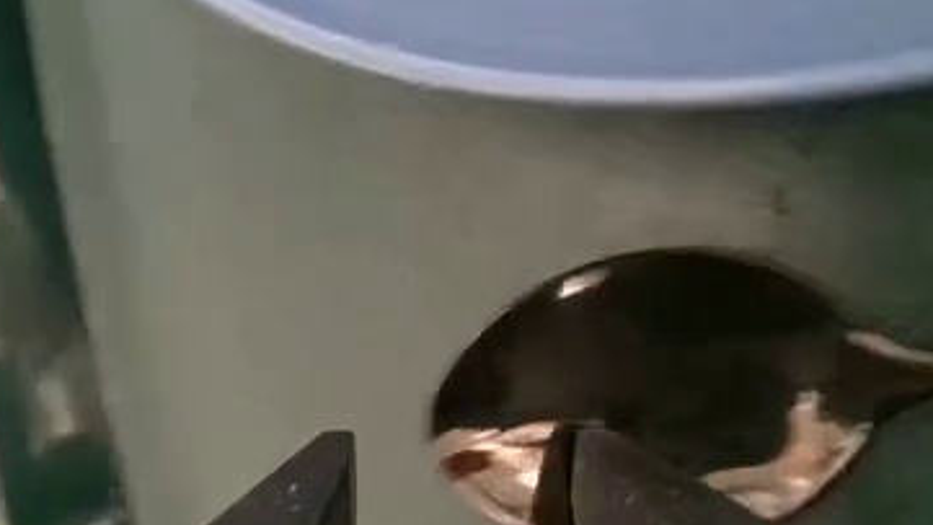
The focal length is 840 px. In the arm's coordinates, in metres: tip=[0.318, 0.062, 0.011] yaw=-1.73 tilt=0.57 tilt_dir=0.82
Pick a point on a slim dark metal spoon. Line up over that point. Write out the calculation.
Slim dark metal spoon: pixel (683, 381)
Where the gripper would land: (537, 445)
Gap right in the image: about 0.022 m
Gap up in the image: about 0.011 m
Image right, in the arm's axes = (cos(yaw), sin(yaw)) = (cos(-1.73), sin(-1.73)) = (-0.159, -0.987)
Image up, in the arm's axes = (-sin(yaw), cos(yaw)) = (0.987, -0.159)
Move = gap right * image right + gap up * image up = 0.022 * (-0.159, -0.987) + 0.011 * (0.987, -0.159) = (0.007, -0.023) m
New position = tip + move = (0.318, 0.062) + (0.007, -0.023) = (0.325, 0.039) m
Length of the move = sqrt(0.007^2 + (-0.023)^2) = 0.024 m
Lined up already (within 0.02 m)? 0.024 >= 0.02, so no
